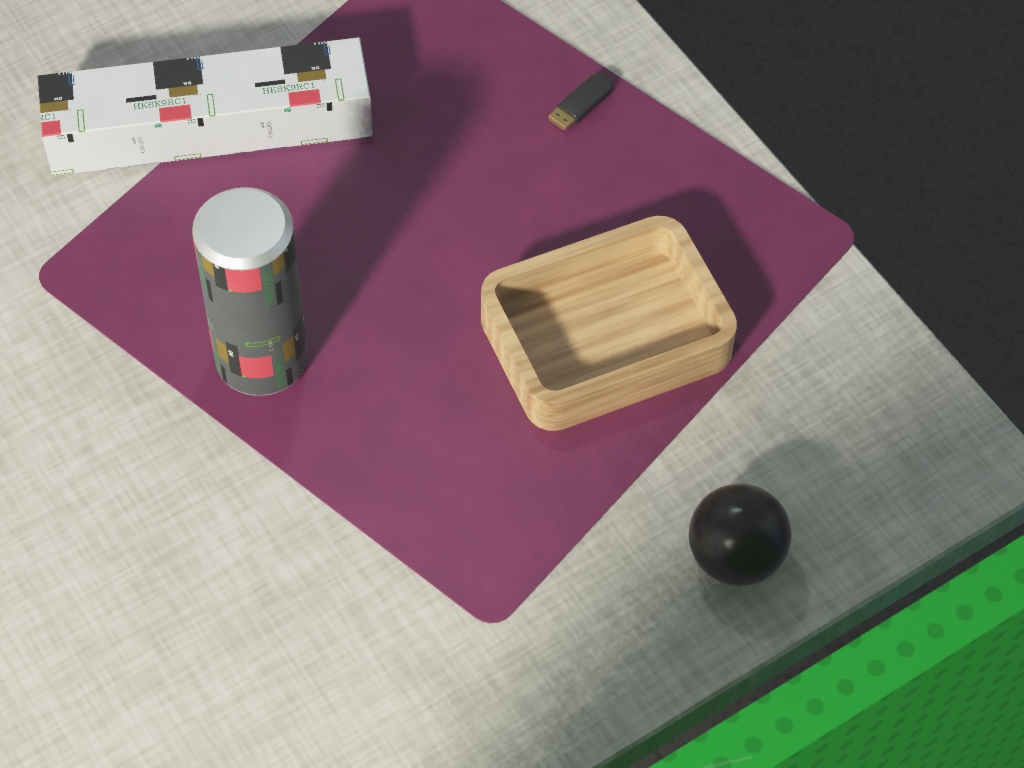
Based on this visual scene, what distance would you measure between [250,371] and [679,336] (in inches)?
9.79

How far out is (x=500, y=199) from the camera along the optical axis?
137.6 centimetres

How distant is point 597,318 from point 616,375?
63 mm

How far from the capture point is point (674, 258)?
1341 millimetres

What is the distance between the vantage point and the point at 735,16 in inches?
90.20

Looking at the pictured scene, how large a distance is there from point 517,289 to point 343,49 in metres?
0.19

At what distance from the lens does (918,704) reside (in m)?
0.72

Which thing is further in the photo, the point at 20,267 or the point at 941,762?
the point at 20,267

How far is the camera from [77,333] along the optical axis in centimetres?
132.2

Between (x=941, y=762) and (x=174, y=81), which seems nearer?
(x=941, y=762)

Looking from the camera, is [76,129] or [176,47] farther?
[176,47]

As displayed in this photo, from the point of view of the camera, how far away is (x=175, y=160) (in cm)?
138.6

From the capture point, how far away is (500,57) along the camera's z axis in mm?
1434

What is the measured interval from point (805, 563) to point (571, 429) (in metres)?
0.15

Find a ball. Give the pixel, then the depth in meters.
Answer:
[740,534], 1.201 meters

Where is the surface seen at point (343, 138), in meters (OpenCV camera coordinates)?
(-0.103, -0.150, 1.395)

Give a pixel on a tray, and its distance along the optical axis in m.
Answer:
[607, 322], 1.327 m

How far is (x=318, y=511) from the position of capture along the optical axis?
4.144 feet

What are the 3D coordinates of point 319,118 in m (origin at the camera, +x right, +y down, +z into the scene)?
(-0.116, -0.160, 1.375)
